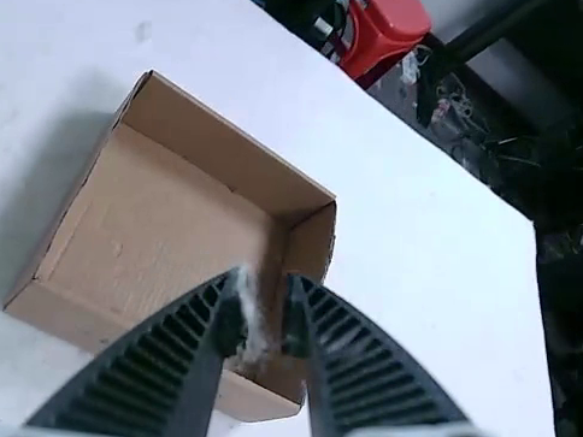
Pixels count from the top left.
1. Find how much deeper the spot at [547, 52] is than the spot at [101, 364] in this image.
(A) 45.0 inches
(B) 23.6 inches
(C) 12.4 inches
(D) 85.7 inches
D
2. Please determine how far apart the spot at [101, 364] and the spot at [372, 187] are.
(A) 32.9 inches
(B) 22.9 inches
B
3. distance camera the spot at [372, 187]
(A) 12.1 inches
(B) 26.0 inches
B
4. In this picture, how far from the camera is the spot at [13, 337]?
(A) 13.2 inches
(B) 6.1 inches
A
5. How much extra depth does the spot at [547, 226] have over the spot at [237, 387]?
(A) 81.0 inches
(B) 129.5 inches
(C) 50.7 inches
A
6. Depth of the spot at [112, 96] from the viewer?
(A) 17.4 inches
(B) 29.3 inches
A
